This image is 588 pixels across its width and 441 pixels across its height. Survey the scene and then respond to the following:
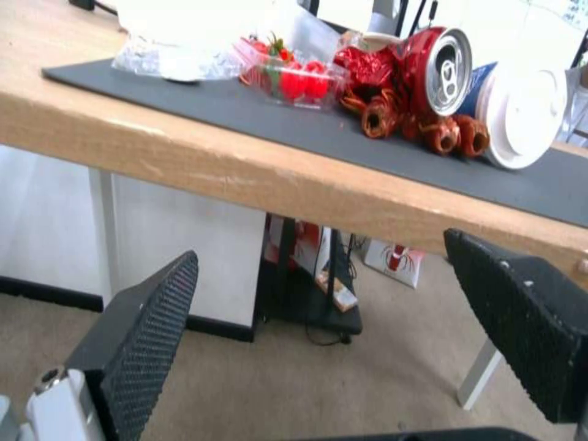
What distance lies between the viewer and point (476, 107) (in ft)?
0.931

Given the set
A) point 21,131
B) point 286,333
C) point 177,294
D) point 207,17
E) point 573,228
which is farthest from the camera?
point 286,333

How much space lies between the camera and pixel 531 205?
0.211m

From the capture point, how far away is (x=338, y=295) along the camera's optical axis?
3.947 feet

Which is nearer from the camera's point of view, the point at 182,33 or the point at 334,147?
the point at 334,147

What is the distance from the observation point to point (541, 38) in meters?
2.305

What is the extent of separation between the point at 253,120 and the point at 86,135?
10.0 centimetres

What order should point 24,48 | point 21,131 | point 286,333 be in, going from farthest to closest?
point 286,333
point 24,48
point 21,131

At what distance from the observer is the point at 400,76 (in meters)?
0.262

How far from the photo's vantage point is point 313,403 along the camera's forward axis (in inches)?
37.31

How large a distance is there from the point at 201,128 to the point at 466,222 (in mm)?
159

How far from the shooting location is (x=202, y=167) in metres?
0.157

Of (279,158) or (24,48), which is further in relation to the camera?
(24,48)

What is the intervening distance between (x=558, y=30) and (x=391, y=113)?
3107mm

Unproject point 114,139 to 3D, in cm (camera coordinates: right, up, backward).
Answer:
(-9.4, 3.4, -15.2)

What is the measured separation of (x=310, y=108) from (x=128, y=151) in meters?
0.171

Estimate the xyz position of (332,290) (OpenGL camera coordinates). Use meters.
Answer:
(0.144, -0.187, -1.153)

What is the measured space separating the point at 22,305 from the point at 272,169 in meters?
1.200

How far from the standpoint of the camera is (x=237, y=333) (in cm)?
104.4

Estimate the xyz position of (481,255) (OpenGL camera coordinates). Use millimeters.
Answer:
(60, -7, -95)

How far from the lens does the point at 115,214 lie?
0.882 metres

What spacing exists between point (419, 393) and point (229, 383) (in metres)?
0.680
